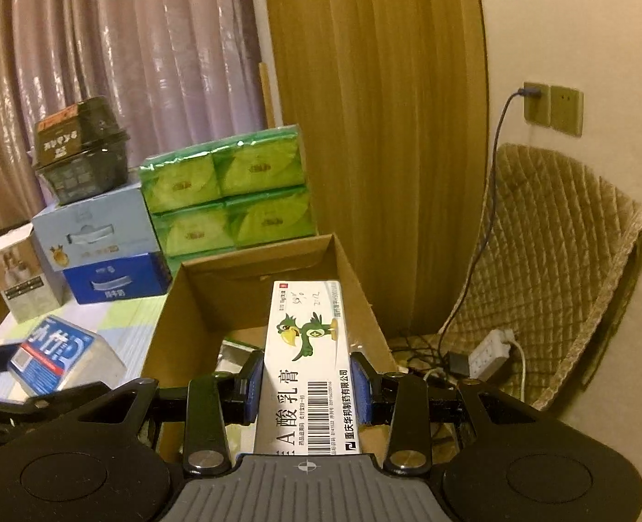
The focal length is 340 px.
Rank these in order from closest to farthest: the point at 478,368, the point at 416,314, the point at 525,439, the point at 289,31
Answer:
the point at 525,439, the point at 289,31, the point at 478,368, the point at 416,314

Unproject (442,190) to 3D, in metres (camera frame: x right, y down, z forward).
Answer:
(0.312, -0.182, 0.835)

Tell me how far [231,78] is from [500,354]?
4.619ft

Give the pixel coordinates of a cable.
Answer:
[491, 179]

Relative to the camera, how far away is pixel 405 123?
73.5cm

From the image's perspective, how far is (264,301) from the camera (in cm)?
49.0

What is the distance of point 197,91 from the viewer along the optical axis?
133.4 centimetres

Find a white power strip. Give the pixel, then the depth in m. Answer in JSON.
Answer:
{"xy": [491, 354], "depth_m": 0.649}

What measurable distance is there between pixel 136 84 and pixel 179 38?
0.960ft

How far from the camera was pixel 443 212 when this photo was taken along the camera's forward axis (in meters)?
0.867

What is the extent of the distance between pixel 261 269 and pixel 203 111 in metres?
1.231

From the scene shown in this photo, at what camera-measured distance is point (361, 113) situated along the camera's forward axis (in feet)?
2.324

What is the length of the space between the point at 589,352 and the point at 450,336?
0.429 m

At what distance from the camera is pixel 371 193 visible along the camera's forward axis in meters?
0.806

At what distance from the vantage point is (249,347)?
1.408 feet

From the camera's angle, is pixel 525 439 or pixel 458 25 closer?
pixel 525 439

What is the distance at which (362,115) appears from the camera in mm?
710

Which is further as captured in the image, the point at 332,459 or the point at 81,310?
the point at 81,310

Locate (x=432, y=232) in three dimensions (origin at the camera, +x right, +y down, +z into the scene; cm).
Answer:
(29.8, -7.8, 89.0)
